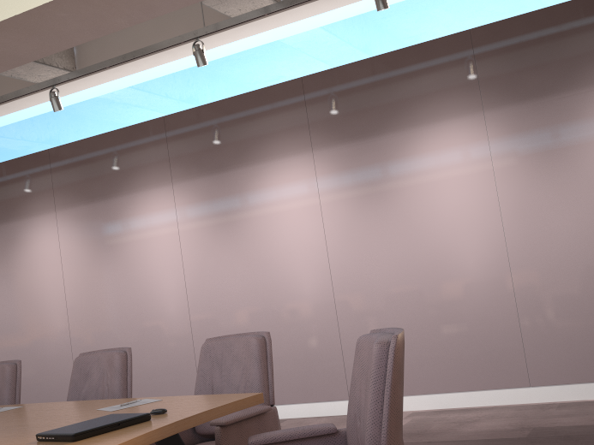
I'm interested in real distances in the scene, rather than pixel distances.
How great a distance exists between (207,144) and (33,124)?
8.80 ft

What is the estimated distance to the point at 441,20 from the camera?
6639 millimetres

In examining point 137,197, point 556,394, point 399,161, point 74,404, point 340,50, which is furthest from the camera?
point 137,197

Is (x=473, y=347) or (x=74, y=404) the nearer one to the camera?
(x=74, y=404)

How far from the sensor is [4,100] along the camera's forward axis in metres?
6.78

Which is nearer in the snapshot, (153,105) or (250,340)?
(250,340)

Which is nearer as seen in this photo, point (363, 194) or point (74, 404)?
point (74, 404)

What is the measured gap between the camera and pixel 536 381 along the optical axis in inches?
233

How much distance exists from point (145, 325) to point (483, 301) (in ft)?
11.2

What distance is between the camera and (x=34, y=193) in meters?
8.35

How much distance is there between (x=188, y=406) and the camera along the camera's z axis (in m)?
2.92

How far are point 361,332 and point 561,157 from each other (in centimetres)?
221

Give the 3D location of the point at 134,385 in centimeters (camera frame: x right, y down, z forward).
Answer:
(-164, 165, 769)

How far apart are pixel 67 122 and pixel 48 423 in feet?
20.0

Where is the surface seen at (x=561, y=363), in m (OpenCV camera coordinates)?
(2.04, 1.08, 5.83)

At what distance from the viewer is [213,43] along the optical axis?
7559 millimetres

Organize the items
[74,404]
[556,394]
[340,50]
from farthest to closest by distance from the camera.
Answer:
[340,50] > [556,394] > [74,404]

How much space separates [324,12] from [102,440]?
5507mm

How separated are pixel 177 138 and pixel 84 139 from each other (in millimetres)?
1202

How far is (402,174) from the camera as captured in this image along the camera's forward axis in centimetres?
643

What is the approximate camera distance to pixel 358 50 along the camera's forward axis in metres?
6.99

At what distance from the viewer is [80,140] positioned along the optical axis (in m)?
8.06

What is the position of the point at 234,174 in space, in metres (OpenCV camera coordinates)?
(-0.59, -0.46, 7.19)
